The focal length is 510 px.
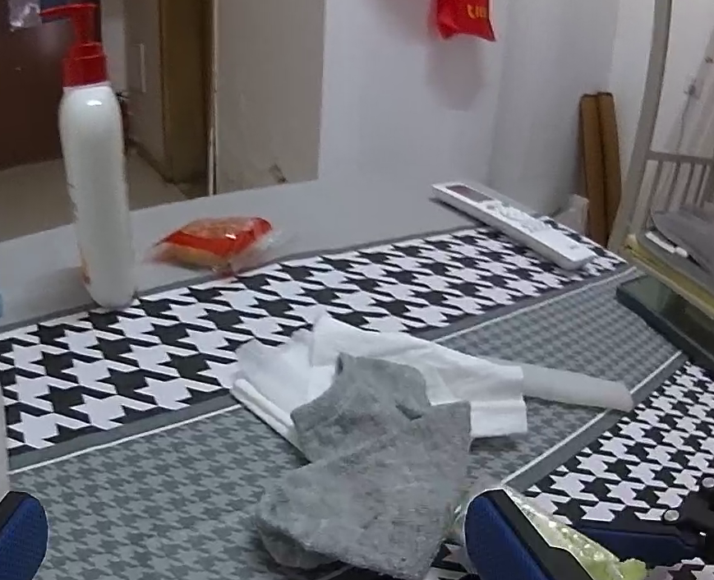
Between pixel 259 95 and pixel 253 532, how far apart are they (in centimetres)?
165.7

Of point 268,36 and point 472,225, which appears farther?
point 268,36

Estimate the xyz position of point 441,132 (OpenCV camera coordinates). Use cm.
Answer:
(29.7, -52.6, 163.4)

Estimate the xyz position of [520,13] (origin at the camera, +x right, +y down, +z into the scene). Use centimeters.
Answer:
(64.2, -101.1, 159.8)

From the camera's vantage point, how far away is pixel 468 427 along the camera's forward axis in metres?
0.214

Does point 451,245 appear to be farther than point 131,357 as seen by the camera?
Yes

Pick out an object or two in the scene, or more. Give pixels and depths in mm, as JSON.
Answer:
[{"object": "remote", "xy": [522, 223], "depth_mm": 471}, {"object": "red packet", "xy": [218, 240], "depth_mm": 358}, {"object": "grey sock", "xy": [366, 482], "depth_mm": 191}]

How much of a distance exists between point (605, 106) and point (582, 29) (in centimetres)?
38.6

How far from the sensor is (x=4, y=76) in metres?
2.640

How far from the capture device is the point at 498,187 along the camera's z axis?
1.931 m

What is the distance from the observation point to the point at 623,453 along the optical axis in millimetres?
248

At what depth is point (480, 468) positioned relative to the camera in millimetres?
229

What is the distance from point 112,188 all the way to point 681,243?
5.213 feet

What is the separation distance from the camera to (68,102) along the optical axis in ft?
0.808

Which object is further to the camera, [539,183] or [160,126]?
[160,126]

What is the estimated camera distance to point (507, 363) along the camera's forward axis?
0.288m

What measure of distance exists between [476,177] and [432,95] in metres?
0.410

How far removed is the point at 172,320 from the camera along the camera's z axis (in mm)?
303
